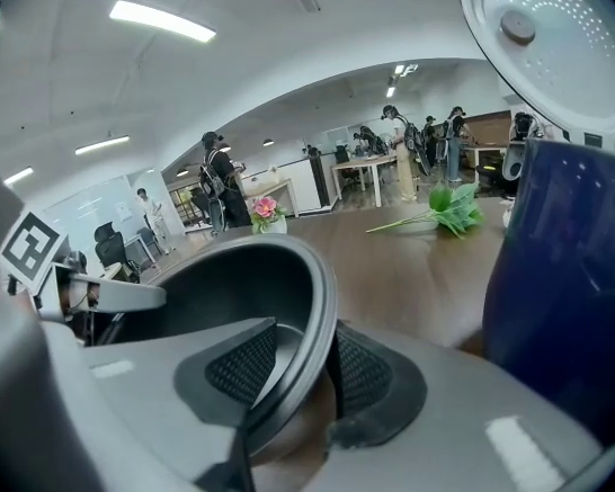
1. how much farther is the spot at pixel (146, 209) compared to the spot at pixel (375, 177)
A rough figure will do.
Approximately 1.2 m.
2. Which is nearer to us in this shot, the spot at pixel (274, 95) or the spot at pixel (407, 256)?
The spot at pixel (407, 256).
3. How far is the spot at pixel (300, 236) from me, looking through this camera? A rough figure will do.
Approximately 0.5 m.
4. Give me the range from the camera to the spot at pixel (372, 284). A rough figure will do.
Approximately 0.3 m.
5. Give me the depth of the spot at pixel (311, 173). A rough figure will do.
Approximately 2.7 m.
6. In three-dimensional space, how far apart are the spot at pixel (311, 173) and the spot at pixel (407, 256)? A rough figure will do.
Approximately 2.7 m.
